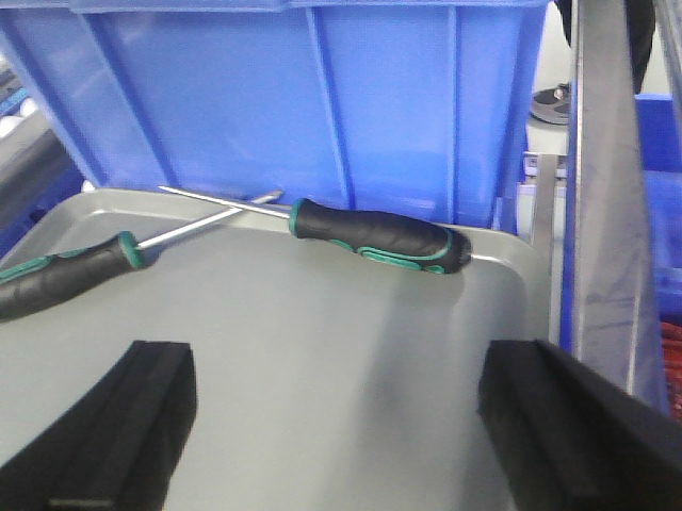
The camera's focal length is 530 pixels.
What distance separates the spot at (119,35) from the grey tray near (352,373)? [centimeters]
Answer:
22.5 centimeters
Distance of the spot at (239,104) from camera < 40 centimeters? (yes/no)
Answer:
Yes
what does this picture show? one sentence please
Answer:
two screwdrivers with black and green handles lie in a grey tray next to a blue plastic bin, with dark gripper fingers blurry at the bottom.
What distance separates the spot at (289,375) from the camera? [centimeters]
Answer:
28.3 centimeters
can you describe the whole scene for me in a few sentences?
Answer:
a grey tray takes up most of the view, with two black and green screwdrivers near its far edge, their metal shafts crossing. behind it is a blue plastic bin, and a grey metal bar runs along the right side. two dark, out-of-focus gripper fingers poke in from the bottom.
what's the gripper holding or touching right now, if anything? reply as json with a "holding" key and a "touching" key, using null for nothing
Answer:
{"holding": null, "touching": null}
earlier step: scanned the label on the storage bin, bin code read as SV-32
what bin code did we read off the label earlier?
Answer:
it was SV-32
